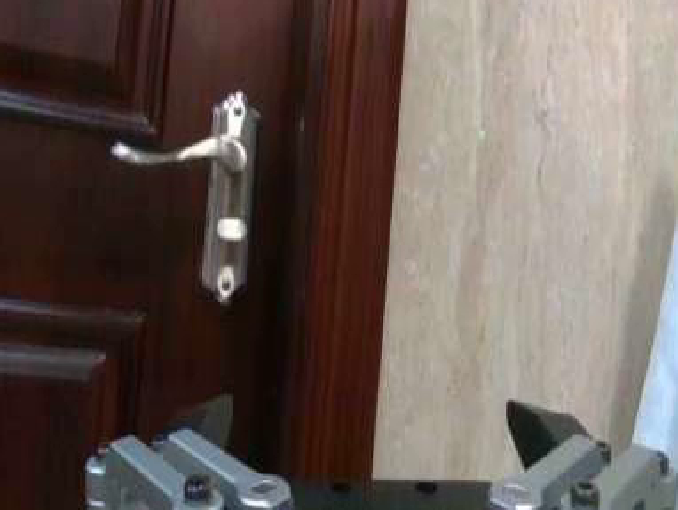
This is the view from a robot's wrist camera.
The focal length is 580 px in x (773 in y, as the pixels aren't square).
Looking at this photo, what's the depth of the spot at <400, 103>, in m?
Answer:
Around 0.485 m.
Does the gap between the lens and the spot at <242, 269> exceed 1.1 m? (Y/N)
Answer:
N
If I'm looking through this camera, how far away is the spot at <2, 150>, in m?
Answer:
That's 0.492 m.
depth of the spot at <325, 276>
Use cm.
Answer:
45.7 cm, roughly.
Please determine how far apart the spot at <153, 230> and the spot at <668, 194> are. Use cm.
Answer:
50.3 cm or so.
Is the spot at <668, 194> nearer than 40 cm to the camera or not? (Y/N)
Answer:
N
